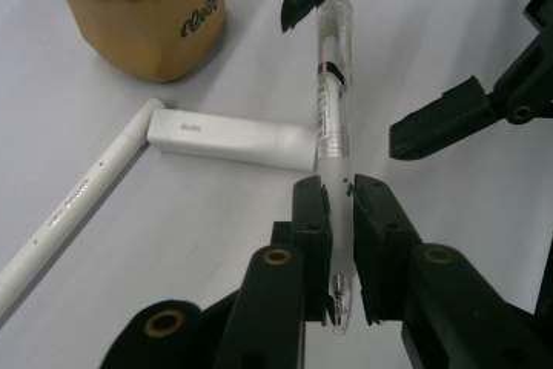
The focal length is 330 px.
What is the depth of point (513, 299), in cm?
18.3
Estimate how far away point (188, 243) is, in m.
0.18
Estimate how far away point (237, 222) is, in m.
0.18
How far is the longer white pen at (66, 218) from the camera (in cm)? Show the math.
Physical span: about 1.2 cm
Edges: (56, 210), (76, 226)
Span in pixels = sqrt((76 - 56)^2 + (226 - 210)^2) = 26 px
Distance from the camera = focal length * physical span / span in pixels = 330 * 1.2 / 26 = 15.2 cm
